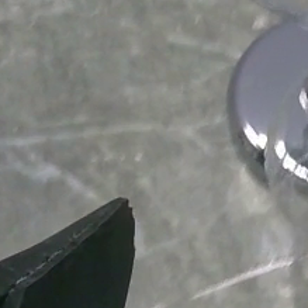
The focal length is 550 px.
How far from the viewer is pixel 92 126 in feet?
1.29

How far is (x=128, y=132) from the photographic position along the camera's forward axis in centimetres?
38.3

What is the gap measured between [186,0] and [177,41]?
4.2 centimetres

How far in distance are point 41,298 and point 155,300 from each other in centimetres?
23.1

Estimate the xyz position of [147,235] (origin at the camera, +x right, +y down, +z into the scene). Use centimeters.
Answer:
(-0.3, 4.9, 34.1)

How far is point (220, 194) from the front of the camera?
34.1 cm

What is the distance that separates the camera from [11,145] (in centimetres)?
40.4

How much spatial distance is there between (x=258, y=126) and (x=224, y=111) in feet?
0.13

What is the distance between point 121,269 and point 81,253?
3.1 centimetres

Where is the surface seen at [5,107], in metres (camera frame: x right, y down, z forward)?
(-0.104, -0.033, 0.424)

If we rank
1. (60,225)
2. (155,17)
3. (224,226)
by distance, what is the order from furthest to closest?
(155,17)
(60,225)
(224,226)

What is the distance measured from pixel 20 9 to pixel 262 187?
0.858ft

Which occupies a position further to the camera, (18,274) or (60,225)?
(60,225)

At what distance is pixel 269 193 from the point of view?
332mm

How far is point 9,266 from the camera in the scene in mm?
106

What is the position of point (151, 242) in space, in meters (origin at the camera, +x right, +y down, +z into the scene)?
(-0.001, 0.053, 0.338)

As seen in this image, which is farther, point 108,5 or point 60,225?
point 108,5

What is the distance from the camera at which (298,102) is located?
0.34 meters

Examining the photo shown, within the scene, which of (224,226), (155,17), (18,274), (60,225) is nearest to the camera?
(18,274)

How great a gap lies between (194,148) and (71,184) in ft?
0.27

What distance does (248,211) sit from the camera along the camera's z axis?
330 millimetres

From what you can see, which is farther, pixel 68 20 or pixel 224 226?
pixel 68 20

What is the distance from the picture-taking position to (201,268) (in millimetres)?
320
